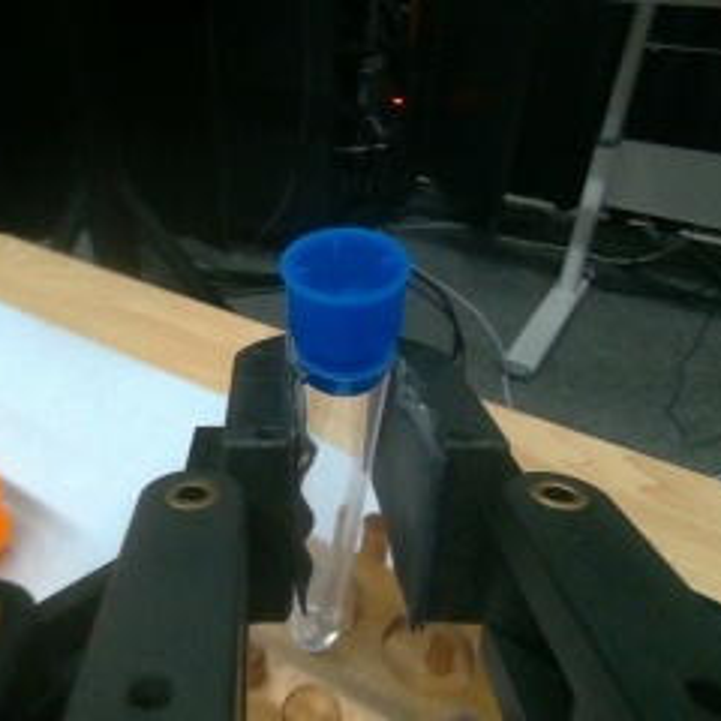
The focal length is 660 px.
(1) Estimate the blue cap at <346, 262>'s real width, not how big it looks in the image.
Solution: 0.5 inches.
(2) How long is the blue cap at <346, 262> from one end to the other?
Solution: 0.8 inches.
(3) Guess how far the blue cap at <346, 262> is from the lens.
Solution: 2.9 inches.
